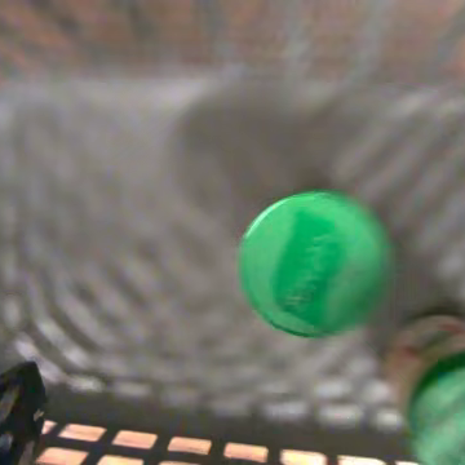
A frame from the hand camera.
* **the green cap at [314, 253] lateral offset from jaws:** 2.0 centimeters to the right
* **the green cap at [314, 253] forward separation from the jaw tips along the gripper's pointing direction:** 10.0 centimeters
